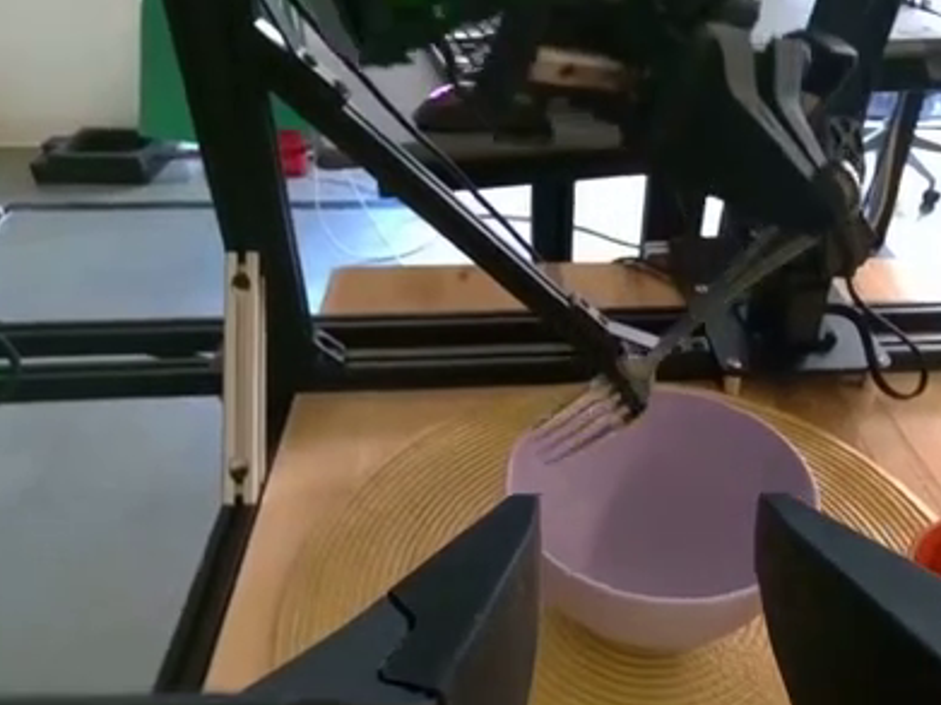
(1) is the bowl at (655,523) within 74 cm of the gripper fingertips, measured straight-line?
Solution: Yes.
(2) As seen in the frame, should the bowl at (655,523) be carried up or down to reach the metal fork at (595,410)?
Solution: up
